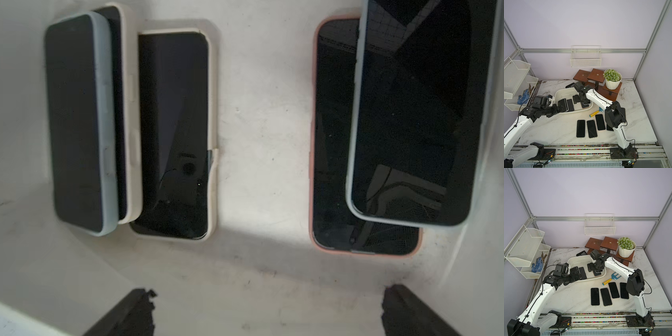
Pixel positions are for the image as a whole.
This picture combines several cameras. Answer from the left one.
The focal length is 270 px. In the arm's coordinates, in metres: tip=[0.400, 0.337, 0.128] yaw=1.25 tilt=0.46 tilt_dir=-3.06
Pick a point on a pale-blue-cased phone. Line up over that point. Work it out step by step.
Pale-blue-cased phone: at (425, 90)
Where the gripper would land: (294, 217)
Gap right in the image ~ 0.080 m
Gap up in the image ~ 0.082 m
Image right, in the arm's axes = (cos(yaw), sin(yaw)) = (cos(1.25), sin(1.25)) = (0.315, 0.949)
Image up, in the arm's axes = (-sin(yaw), cos(yaw)) = (-0.949, 0.315)
Move = gap right * image right + gap up * image up = 0.080 * (0.315, 0.949) + 0.082 * (-0.949, 0.315) = (-0.053, 0.102) m
New position = tip + move = (0.400, 0.337) + (-0.053, 0.102) = (0.347, 0.439) m
Distance to move = sqrt((-0.053)**2 + 0.102**2) = 0.115 m
Already lined up (within 0.02 m)? 0.115 >= 0.02, so no
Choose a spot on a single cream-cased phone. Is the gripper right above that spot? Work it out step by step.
Single cream-cased phone: at (173, 131)
Where the gripper would land: (294, 217)
Gap right in the image ~ -0.089 m
Gap up in the image ~ 0.059 m
Image right, in the arm's axes = (cos(yaw), sin(yaw)) = (cos(1.25), sin(1.25)) = (0.315, 0.949)
Image up, in the arm's axes = (-sin(yaw), cos(yaw)) = (-0.949, 0.315)
Move = gap right * image right + gap up * image up = -0.089 * (0.315, 0.949) + 0.059 * (-0.949, 0.315) = (-0.084, -0.066) m
New position = tip + move = (0.400, 0.337) + (-0.084, -0.066) = (0.316, 0.271) m
Distance to move = sqrt((-0.084)**2 + (-0.066)**2) = 0.107 m
Lined up (within 0.02 m)? 0.107 >= 0.02, so no
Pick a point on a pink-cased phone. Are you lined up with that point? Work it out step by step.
Pink-cased phone: at (332, 131)
Where the gripper would land: (294, 217)
Gap right in the image ~ 0.026 m
Gap up in the image ~ 0.059 m
Image right, in the arm's axes = (cos(yaw), sin(yaw)) = (cos(1.25), sin(1.25)) = (0.315, 0.949)
Image up, in the arm's axes = (-sin(yaw), cos(yaw)) = (-0.949, 0.315)
Move = gap right * image right + gap up * image up = 0.026 * (0.315, 0.949) + 0.059 * (-0.949, 0.315) = (-0.048, 0.043) m
New position = tip + move = (0.400, 0.337) + (-0.048, 0.043) = (0.352, 0.380) m
Distance to move = sqrt((-0.048)**2 + 0.043**2) = 0.064 m
Lined up (within 0.02 m)? 0.064 >= 0.02, so no
